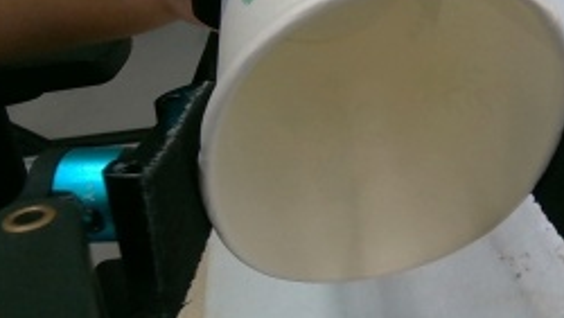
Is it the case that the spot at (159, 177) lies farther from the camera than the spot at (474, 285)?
nope
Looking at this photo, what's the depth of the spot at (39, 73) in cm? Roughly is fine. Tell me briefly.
The distance from the camera to the spot at (39, 73) is 39 centimetres.
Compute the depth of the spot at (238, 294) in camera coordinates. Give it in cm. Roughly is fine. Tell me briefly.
In camera coordinates, the spot at (238, 294) has a depth of 24 centimetres.
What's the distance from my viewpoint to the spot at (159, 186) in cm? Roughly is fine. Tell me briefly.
The spot at (159, 186) appears at a camera distance of 7 centimetres.
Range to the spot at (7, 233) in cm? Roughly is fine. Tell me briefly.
Seen from the camera, the spot at (7, 233) lies at a depth of 7 centimetres.
